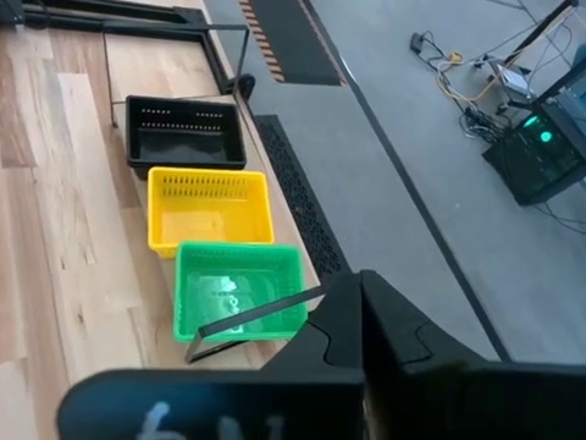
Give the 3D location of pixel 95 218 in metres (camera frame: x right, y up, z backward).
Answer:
(-0.278, 0.003, -0.575)

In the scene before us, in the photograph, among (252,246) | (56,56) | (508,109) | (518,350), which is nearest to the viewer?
(252,246)

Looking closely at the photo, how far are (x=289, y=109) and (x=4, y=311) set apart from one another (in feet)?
6.126

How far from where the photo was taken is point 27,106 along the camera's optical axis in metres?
0.622

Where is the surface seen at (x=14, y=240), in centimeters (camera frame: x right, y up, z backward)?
(-35.4, -2.6, -51.9)

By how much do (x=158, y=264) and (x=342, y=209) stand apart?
56.61 inches

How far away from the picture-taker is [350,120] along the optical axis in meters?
2.333

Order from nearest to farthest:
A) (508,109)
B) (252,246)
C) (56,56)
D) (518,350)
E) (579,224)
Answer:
(252,246) < (56,56) < (518,350) < (579,224) < (508,109)

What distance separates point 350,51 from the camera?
273.9 centimetres

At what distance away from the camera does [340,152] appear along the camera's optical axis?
7.057 feet

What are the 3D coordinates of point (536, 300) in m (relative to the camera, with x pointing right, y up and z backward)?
(1.382, -0.453, -2.160)

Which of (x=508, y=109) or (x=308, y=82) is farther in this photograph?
(x=508, y=109)

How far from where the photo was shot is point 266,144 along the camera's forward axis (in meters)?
1.163

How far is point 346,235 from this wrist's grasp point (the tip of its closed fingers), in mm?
1775

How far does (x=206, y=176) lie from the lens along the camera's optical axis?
0.557m

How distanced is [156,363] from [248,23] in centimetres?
237.5

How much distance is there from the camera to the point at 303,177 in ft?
3.780

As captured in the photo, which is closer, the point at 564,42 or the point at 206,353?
the point at 206,353

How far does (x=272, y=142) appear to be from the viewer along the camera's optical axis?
117.4 cm

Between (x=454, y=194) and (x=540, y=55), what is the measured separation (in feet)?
7.474

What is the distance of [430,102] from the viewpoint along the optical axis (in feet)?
9.203

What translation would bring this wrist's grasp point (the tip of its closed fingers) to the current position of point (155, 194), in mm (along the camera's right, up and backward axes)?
(-200, 53, -435)

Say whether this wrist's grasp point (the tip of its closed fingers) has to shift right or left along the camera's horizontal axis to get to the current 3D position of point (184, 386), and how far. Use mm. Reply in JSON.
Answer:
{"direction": "left", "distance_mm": 26}

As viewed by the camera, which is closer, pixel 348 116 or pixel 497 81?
pixel 348 116

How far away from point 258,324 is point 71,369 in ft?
0.729

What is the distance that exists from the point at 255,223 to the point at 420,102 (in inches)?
98.28

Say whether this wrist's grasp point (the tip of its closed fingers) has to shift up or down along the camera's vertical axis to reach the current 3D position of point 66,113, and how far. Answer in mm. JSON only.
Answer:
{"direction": "up", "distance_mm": 188}
